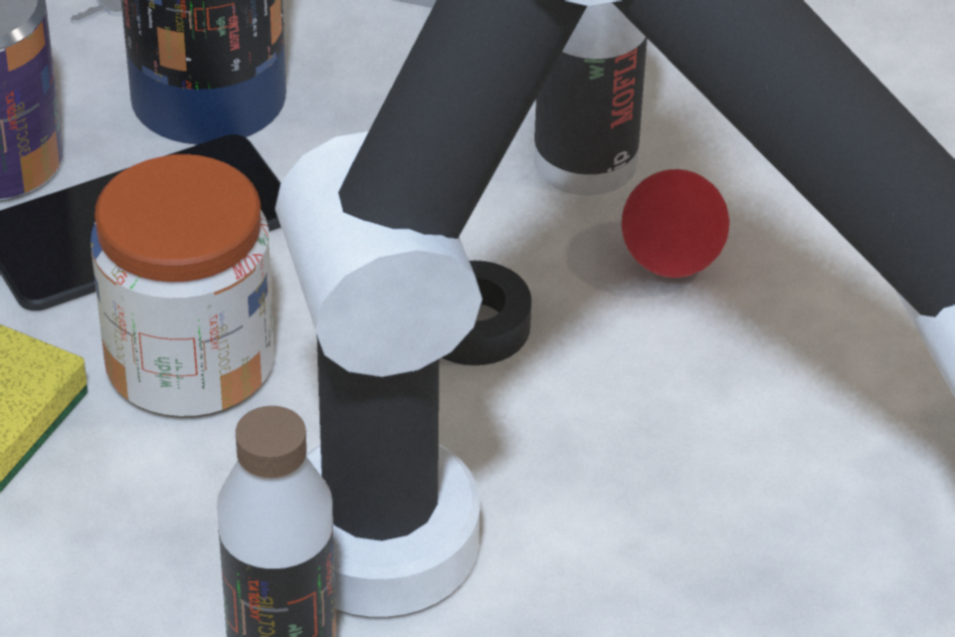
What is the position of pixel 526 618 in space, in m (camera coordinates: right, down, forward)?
(0.023, 0.140, 1.276)

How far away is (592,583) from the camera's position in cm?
129.1

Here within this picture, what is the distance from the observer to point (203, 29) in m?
1.456

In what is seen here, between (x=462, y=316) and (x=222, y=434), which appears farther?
(x=222, y=434)

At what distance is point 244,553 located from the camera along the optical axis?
3.863 ft

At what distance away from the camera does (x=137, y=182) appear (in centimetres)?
132.8

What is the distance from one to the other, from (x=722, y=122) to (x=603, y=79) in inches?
4.96

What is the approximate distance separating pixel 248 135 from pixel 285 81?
0.131 feet

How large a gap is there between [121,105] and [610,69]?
0.954ft

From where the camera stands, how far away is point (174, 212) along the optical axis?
131.3 centimetres

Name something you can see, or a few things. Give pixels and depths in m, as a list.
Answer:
- bottle [276,532]: 1.167 m
- jar [183,285]: 1.300 m

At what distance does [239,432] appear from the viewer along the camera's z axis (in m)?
1.154

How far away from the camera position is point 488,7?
1.071 metres

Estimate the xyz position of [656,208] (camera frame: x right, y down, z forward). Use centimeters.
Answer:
(9.2, -5.7, 140.6)

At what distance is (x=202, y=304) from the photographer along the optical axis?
1305 mm

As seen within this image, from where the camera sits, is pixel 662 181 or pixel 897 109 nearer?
pixel 897 109

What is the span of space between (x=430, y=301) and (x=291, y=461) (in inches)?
3.52

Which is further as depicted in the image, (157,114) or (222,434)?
(157,114)
